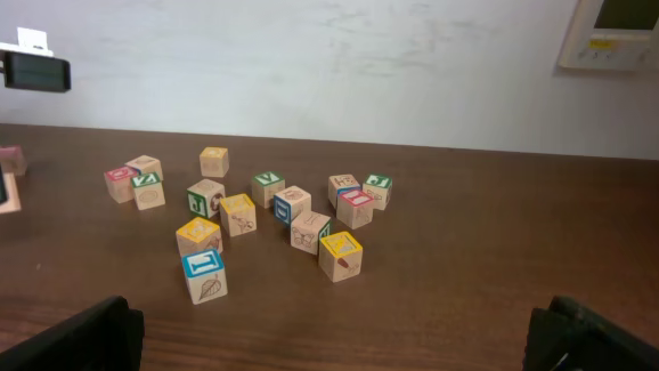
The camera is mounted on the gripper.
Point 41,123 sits 61.8 cm from the camera.
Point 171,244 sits 37.1 cm from the camera.
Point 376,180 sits 44.8 cm from the camera.
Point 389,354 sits 27.8 cm from the camera.
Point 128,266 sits 34.1 cm from the camera.
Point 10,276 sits 32.1 cm from the camera.
